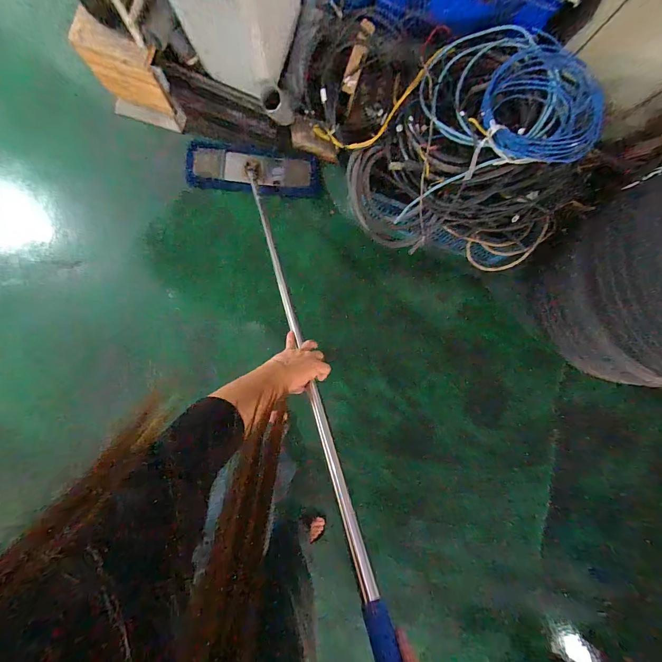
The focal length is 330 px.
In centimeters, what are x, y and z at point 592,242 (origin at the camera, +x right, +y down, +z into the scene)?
(83.2, -28.3, 104.7)

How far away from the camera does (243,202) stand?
4.018 ft

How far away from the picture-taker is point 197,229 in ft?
4.091

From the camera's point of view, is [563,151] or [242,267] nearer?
[563,151]

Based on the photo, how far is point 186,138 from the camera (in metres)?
1.152

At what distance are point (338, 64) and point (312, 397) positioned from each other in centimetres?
90.6

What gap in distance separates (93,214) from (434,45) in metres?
1.226

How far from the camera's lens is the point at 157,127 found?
1.142 meters

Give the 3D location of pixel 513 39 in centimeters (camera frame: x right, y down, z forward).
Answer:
(48.7, -77.6, 87.5)

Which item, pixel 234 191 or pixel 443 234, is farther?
pixel 234 191

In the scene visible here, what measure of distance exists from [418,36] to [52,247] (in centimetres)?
134.4

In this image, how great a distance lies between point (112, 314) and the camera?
123.0 cm

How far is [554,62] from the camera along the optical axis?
850 millimetres

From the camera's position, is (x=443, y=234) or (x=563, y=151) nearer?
(x=563, y=151)

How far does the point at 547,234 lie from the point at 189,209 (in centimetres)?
122.3

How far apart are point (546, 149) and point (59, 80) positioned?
2.122m

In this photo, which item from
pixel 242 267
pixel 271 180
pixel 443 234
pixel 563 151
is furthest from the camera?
pixel 242 267

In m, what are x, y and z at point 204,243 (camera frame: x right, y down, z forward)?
(-0.486, -0.338, 1.262)

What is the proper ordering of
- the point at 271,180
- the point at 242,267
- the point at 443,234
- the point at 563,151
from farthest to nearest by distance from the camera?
the point at 242,267 → the point at 271,180 → the point at 443,234 → the point at 563,151

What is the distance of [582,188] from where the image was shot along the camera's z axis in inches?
36.57

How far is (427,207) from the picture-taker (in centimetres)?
94.0

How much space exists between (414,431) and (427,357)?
0.250 m

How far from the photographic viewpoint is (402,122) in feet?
3.064
